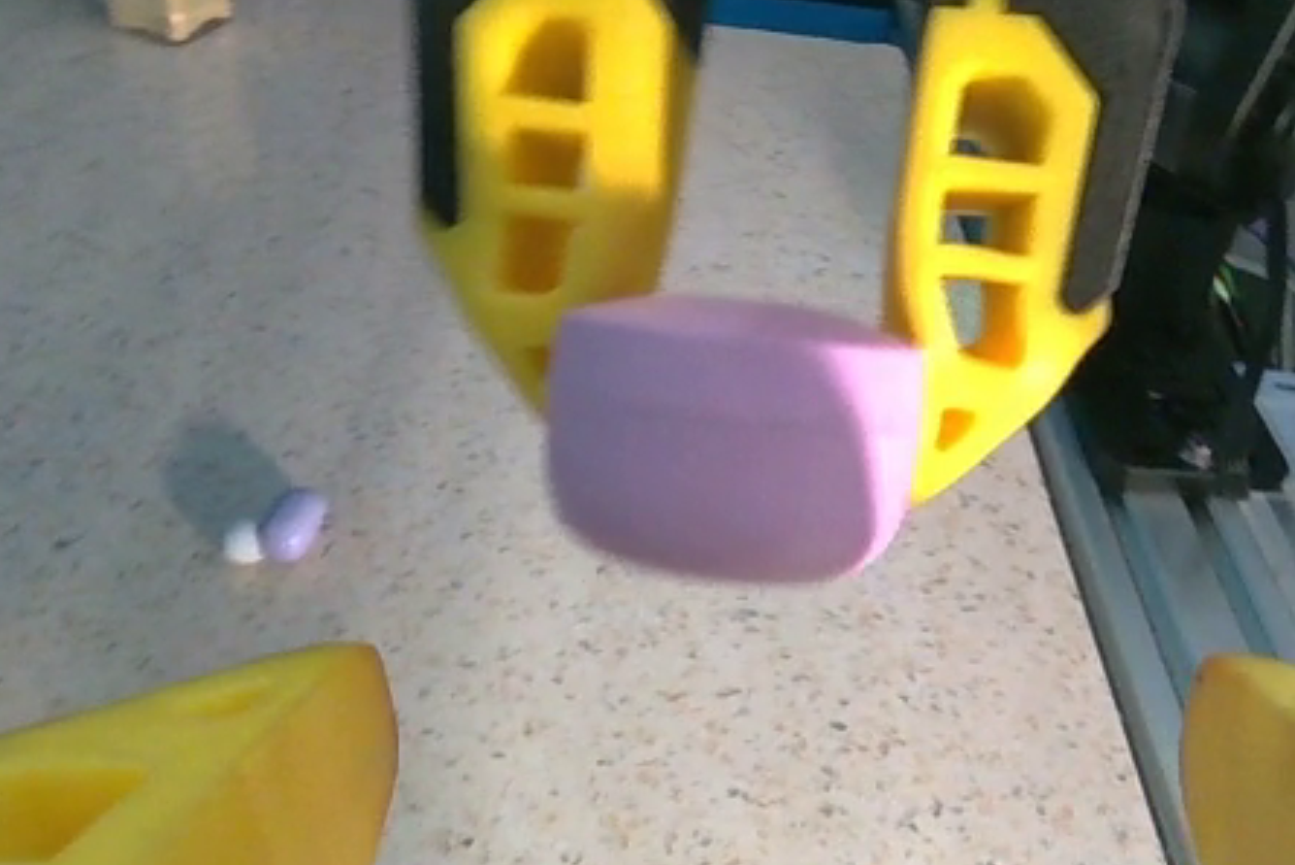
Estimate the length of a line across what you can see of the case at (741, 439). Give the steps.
Physical span ≈ 3.6 cm
Endpoints: (547, 426), (916, 452)
Span in the image = sqrt((916 - 547)^2 + (452 - 426)^2) = 370 px
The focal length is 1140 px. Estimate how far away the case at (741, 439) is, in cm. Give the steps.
Depth = focal length * physical span / span in the image = 1140 * 3.6 / 370 = 11.1 cm
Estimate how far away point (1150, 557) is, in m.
0.358
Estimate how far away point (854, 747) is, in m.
0.290
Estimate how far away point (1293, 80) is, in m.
0.358
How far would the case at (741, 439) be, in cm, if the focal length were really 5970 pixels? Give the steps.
Depth = focal length * physical span / span in the image = 5970 * 3.6 / 370 = 58.1 cm
